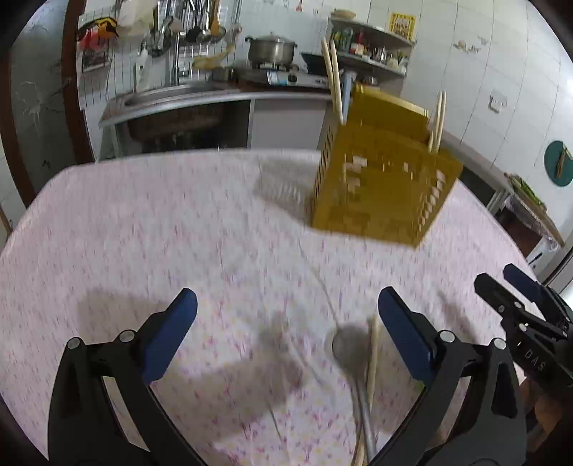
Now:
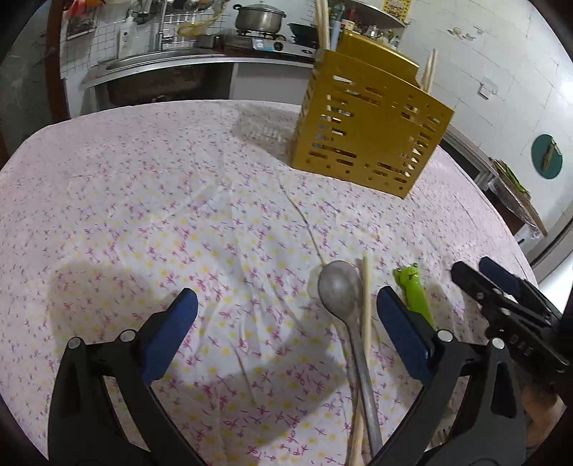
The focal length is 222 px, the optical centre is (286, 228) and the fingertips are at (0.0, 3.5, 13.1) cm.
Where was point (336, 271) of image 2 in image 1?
[348, 333]
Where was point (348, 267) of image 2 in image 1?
[359, 328]
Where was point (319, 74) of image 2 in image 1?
[334, 144]
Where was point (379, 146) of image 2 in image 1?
[392, 205]
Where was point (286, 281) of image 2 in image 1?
[307, 342]
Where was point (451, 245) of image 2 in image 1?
[459, 289]
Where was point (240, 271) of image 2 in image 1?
[268, 336]
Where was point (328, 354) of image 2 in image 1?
[338, 399]
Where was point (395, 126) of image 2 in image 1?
[406, 186]
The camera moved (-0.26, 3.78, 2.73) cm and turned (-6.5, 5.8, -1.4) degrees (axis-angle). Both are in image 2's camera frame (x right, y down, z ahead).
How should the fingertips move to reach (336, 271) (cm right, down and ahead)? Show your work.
Match in image 1: (348, 333)
Lens distortion: too large to triangulate
Depth by eye ≈ 14.3 cm
Right of the camera ≈ 3.3 cm
Down from the camera ≈ 2.9 cm
From the fingertips = (right, down, depth) − fingertips = (3.3, 2.9, 14.3) − (0.0, 3.5, 13.1) = (3.3, -0.6, 1.2) cm
If I closed now, would that point be between the fingertips? maybe
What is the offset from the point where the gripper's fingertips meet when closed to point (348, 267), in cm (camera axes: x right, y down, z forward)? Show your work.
Match in image 1: (359, 328)
Lens distortion: too large to triangulate
Depth by eye ≈ 15.0 cm
Right of the camera ≈ 4.4 cm
Down from the camera ≈ 2.7 cm
From the fingertips = (right, down, depth) − fingertips = (4.4, 2.7, 15.0) − (0.0, 3.5, 13.1) = (4.4, -0.8, 1.9) cm
If I closed now, would that point be between the fingertips? no
